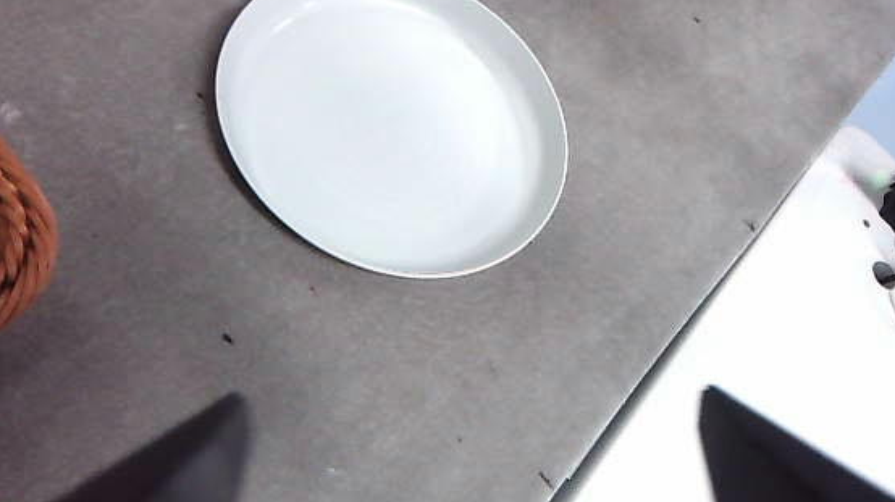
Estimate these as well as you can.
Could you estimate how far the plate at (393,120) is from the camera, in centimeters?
39.2
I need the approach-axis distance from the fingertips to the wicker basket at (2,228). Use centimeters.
12.6
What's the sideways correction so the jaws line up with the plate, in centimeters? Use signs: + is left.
4.5
